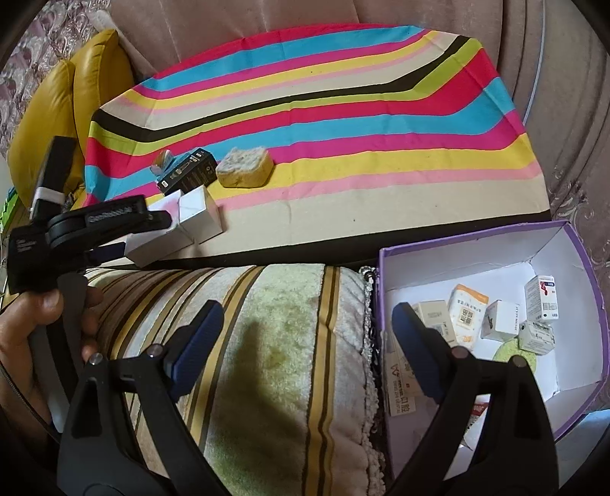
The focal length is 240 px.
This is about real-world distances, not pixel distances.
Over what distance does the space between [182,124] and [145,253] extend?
15.52 inches

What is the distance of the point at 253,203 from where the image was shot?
0.264 metres

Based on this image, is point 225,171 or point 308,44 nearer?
point 225,171

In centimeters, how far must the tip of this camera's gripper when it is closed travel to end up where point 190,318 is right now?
8.5

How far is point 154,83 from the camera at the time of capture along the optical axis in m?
0.488

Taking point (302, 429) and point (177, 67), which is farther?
point (177, 67)

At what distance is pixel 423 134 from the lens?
0.297 m

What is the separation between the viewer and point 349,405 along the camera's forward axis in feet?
0.358

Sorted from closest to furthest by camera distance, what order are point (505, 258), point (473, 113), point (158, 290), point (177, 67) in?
point (158, 290), point (505, 258), point (473, 113), point (177, 67)

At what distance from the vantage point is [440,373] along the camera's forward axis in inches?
2.37

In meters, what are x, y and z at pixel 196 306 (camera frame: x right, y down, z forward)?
(-0.081, 0.050, 0.151)

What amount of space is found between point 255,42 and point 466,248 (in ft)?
2.243

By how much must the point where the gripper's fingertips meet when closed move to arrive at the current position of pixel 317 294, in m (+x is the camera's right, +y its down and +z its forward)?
(0.006, 0.006, 0.044)

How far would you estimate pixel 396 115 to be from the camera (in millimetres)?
337

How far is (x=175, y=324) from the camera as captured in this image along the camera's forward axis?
13.6 centimetres

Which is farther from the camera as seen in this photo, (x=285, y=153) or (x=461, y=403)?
(x=285, y=153)

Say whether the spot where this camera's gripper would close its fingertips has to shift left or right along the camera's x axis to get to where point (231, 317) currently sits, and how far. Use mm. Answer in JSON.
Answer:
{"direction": "left", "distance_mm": 52}

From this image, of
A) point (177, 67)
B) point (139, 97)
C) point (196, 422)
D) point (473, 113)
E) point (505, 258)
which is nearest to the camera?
point (196, 422)

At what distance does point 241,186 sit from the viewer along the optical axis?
0.911 feet

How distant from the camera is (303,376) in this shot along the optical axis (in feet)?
0.372

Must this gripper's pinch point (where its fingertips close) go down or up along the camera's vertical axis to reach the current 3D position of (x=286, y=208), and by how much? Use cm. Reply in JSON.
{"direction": "up", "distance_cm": 6.8}

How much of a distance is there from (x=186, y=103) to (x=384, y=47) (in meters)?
0.545

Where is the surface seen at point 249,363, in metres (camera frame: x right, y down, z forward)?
(-0.034, 0.071, 0.117)

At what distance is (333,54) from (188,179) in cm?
50.0

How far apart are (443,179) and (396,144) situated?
8.6 cm

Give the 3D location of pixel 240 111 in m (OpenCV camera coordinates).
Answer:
(-0.147, -0.273, 0.438)

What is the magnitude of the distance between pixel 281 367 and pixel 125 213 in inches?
5.91
